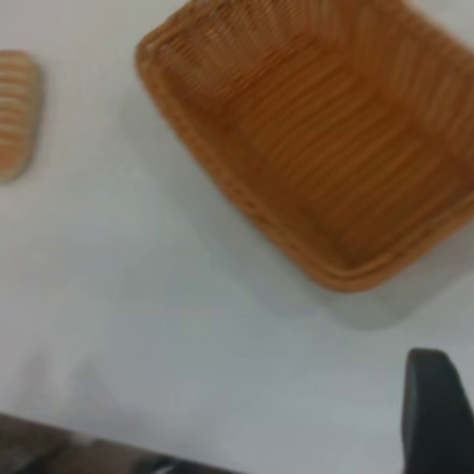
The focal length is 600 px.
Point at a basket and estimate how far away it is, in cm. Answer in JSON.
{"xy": [348, 138], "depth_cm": 51.2}
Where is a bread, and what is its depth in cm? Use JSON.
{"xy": [5, 114], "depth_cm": 58.9}
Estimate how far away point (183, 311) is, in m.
0.490
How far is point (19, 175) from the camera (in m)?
0.587
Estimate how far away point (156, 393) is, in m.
0.467
